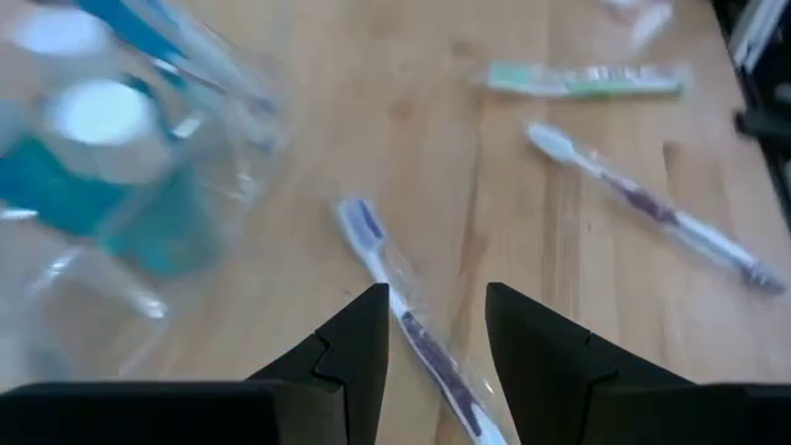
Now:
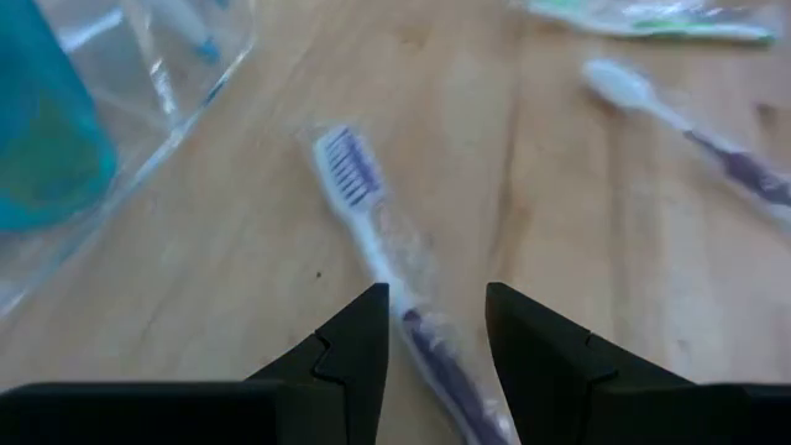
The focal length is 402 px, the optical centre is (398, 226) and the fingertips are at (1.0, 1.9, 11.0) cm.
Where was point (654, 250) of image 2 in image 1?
[575, 264]
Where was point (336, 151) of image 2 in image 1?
[354, 213]
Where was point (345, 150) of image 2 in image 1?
[359, 212]
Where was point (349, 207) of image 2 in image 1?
[364, 249]
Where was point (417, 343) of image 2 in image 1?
[411, 333]
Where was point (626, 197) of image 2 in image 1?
[557, 226]
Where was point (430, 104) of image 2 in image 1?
[414, 166]
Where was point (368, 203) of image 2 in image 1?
[377, 246]
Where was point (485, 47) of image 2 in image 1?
[454, 116]
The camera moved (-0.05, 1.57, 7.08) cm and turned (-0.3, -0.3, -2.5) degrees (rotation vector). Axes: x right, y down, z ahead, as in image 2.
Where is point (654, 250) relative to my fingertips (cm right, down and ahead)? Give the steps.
Same point in image 1: (575, 264)
Lens distortion: small
Without the rotation = (575, 264) rotated by (0.3, 0.3, 2.5) degrees = (576, 270)
Disparity in x = 576 - 654 = -78 px
Pixels from centre = 576 - 398 = 178 px
Depth = (focal length * move right - pixels from centre * move ahead) / disparity = (402 * (-0.05) - 178 * 7.08) / (-78) = (-20.1 - 1260.24) / (-78) = -1280.34 / (-78) = 16.4 cm
Right of the camera: about 10.6 cm
Down from the camera: about 1.0 cm
From the fingertips = (right, down, depth) - fingertips = (10.6, 1.0, 16.4) - (1.0, 1.9, 11.0) = (9.6, -0.9, 5.4) cm
If I closed now, would that point be between the fingertips? no
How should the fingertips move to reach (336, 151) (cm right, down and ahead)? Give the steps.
Same point in image 1: (354, 213)
Lens distortion: small
Without the rotation = (354, 213) rotated by (0.3, 0.3, 2.5) degrees = (357, 209)
Disparity in y = 209 - 151 = 58 px
Pixels from centre = 209 - 226 = -17 px
Depth = (focal length * move down - pixels from centre * move ahead) / disparity = (402 * 1.57 - (-17) * 7.08) / 58 = (631.14 - (-120.36)) / 58 = 751.5 / 58 = 13.0 cm
Right of the camera = (x - centre x) * depth / focal length = (336 - 398) * 13.0 / 402 = -2.0 cm
Down from the camera = (y - centre y) * depth / focal length = (151 - 226) * 13.0 / 402 = -2.4 cm
From the fingertips = (right, down, depth) - fingertips = (-2.0, -2.4, 13.0) - (1.0, 1.9, 11.0) = (-3.0, -4.3, 2.0) cm
If I closed now, would that point be between the fingertips? no
